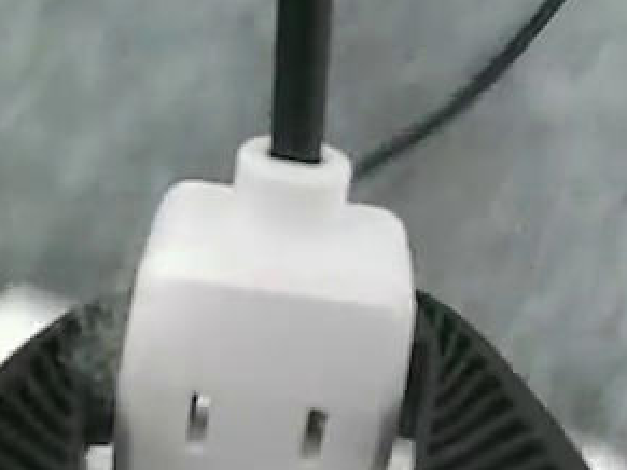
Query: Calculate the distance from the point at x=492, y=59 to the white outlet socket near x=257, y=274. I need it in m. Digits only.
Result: 0.166
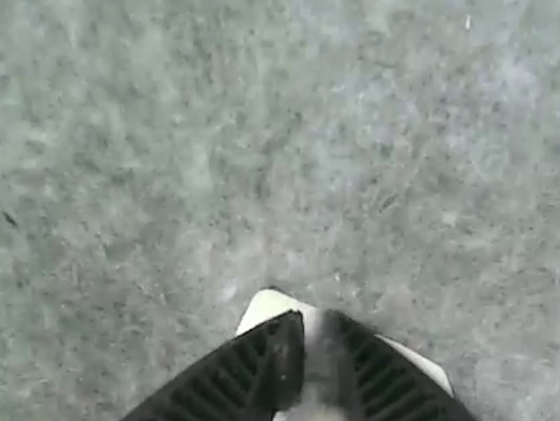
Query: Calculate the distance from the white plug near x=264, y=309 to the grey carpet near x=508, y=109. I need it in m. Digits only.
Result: 0.061
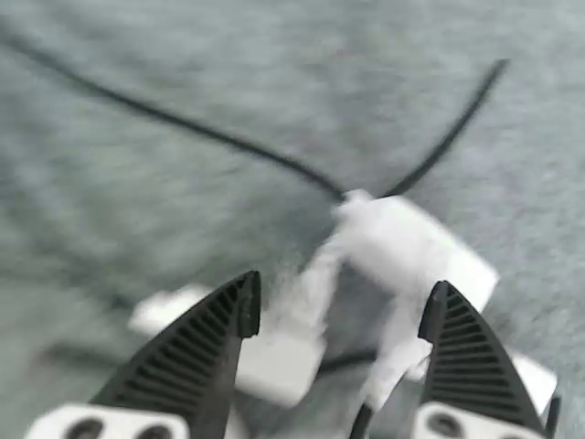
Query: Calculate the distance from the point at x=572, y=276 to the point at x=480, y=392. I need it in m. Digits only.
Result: 0.182
